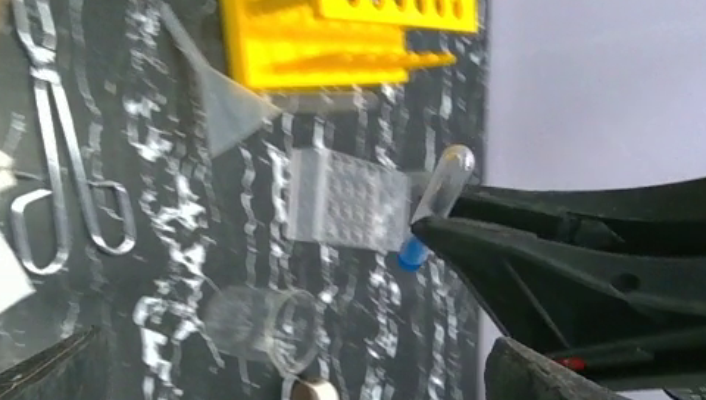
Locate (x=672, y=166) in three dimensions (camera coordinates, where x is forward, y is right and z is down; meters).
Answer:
(0.761, 0.364, -0.036)

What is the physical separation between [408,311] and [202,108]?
1.131 feet

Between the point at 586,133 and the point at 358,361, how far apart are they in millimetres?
418

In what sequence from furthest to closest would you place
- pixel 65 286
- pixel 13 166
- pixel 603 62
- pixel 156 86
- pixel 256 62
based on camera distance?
pixel 603 62
pixel 256 62
pixel 156 86
pixel 65 286
pixel 13 166

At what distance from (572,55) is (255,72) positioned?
1.620 feet

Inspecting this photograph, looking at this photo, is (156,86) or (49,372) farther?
(156,86)

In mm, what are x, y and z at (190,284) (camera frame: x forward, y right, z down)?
(448, -117, 61)

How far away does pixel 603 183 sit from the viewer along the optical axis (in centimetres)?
80.0

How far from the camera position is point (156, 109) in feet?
1.401

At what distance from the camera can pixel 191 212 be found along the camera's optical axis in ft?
1.479

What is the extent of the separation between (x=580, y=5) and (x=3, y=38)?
0.690 meters

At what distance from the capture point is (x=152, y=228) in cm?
42.1

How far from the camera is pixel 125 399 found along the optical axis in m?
0.401

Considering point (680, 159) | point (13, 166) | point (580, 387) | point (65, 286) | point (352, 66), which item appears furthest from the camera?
point (680, 159)

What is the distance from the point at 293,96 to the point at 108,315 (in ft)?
0.800

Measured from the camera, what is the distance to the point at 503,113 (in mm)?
873

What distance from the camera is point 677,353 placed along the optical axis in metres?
0.233

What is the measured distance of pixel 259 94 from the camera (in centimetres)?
50.9

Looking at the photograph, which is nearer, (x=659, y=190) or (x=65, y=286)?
(x=659, y=190)

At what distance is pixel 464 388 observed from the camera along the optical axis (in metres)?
0.805

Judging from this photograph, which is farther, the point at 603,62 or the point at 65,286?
the point at 603,62

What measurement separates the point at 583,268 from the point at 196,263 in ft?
0.968

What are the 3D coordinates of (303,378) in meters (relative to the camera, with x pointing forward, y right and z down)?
(0.548, -0.044, 0.158)
